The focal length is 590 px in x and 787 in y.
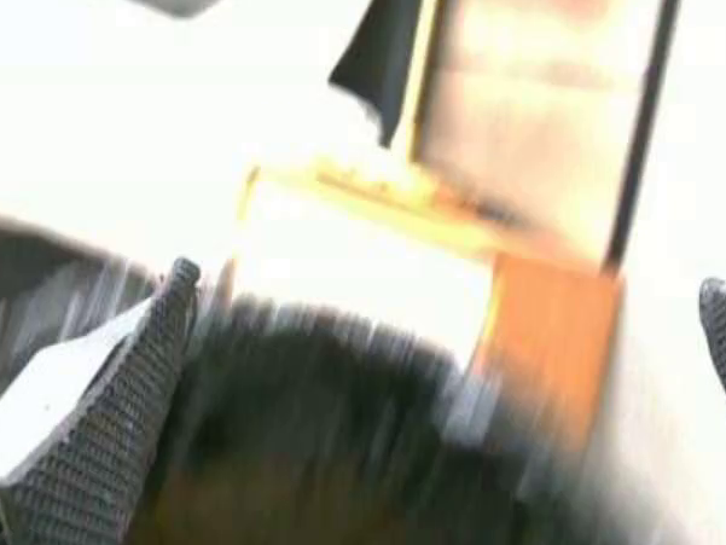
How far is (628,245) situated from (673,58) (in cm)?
17.6

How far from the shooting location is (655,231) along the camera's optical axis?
69.4 cm

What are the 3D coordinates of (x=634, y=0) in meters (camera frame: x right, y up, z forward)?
(0.342, 0.257, 0.724)

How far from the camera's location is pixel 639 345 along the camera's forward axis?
2.295 feet

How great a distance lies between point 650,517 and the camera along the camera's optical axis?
0.683 meters

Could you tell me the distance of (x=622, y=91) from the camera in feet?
2.397

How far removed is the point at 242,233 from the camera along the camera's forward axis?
0.636 m

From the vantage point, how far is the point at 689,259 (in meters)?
0.663

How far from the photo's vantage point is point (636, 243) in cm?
71.1

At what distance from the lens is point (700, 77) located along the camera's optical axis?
2.179 ft

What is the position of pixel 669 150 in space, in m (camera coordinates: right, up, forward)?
(0.370, 0.111, 0.687)

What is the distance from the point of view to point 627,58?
0.729 metres

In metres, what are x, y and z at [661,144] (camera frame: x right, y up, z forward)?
(0.364, 0.117, 0.695)
